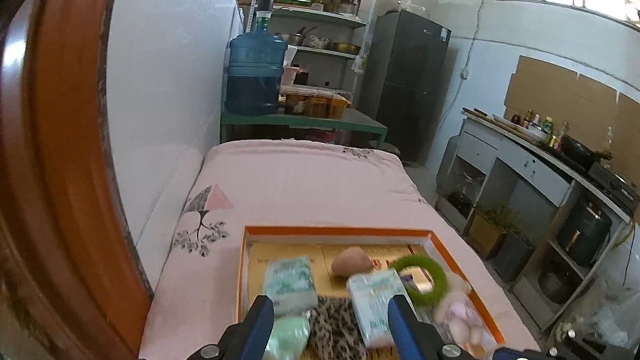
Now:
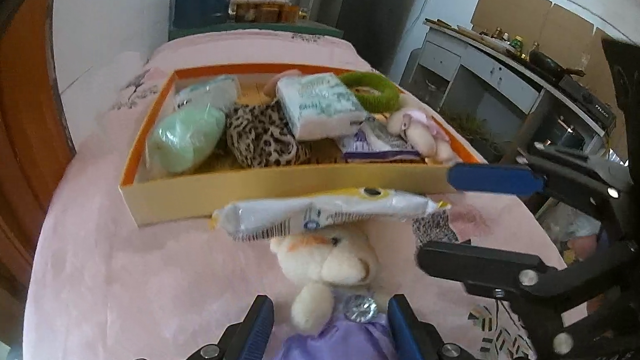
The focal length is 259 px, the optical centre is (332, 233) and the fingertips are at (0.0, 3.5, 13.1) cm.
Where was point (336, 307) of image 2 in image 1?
out of view
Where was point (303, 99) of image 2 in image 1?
[373, 313]
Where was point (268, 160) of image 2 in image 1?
out of view
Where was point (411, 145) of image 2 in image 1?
[450, 334]
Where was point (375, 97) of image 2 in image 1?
[427, 297]
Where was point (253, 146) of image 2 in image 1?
[332, 351]
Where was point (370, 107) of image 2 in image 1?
[421, 302]
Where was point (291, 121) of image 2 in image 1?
[362, 330]
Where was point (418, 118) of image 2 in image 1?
[459, 314]
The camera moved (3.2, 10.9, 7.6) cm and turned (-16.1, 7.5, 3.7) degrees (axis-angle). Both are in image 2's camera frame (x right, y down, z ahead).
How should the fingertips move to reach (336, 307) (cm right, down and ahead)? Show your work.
Match in image 1: out of view, so can't triangulate
Depth by eye ≈ 11.0 cm
Right of the camera = (x - centre x) * depth / focal length = (336 - 332) * 11.0 / 259 = 0.2 cm
Down from the camera = (y - centre y) * depth / focal length = (307 - 233) * 11.0 / 259 = 3.1 cm
From the fingertips = (right, down, depth) - fingertips = (0.2, 3.1, 11.0) - (0.0, 3.5, 13.1) = (0.2, -0.4, -2.1) cm
Between the fingers? yes
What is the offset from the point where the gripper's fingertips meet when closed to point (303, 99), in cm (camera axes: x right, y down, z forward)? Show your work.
Match in image 1: (373, 313)
Lens distortion: too large to triangulate
Depth by eye ≈ 18.1 cm
Right of the camera ≈ -2.3 cm
Down from the camera ≈ -10.4 cm
From the fingertips = (right, down, depth) - fingertips = (-2.3, -10.4, 18.1) - (0.0, 3.5, 13.1) = (-2.3, -13.9, 5.0) cm
Between the fingers? no
